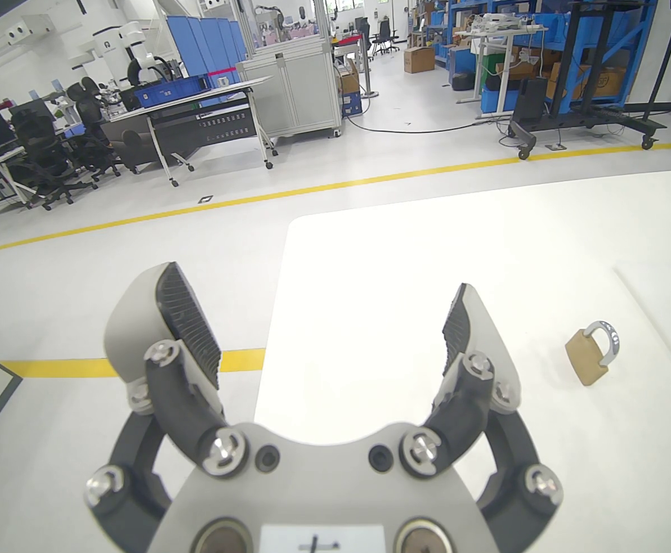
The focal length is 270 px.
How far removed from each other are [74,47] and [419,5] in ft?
18.976

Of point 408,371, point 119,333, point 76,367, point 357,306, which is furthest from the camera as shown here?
point 76,367

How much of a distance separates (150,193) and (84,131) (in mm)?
1520

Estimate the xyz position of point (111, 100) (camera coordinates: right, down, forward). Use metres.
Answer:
(-2.482, -1.947, 2.729)

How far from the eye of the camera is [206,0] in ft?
11.883

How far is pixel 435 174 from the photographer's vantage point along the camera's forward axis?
1978 mm

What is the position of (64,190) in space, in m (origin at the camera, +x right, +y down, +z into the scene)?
(-3.172, -0.998, 2.893)

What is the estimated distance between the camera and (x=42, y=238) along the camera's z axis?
92.65 inches

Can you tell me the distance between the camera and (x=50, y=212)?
281.7 cm

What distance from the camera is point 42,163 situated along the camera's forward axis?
2.704 meters

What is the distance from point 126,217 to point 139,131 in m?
1.137

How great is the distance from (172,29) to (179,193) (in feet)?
11.933

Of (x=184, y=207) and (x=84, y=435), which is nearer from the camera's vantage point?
(x=84, y=435)

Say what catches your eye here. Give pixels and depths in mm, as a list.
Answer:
- white label [321,550]: 46 mm

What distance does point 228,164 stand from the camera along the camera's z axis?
2825mm

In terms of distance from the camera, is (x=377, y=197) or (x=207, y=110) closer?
(x=377, y=197)

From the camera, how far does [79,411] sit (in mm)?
1034

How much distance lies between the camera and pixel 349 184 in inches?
81.72
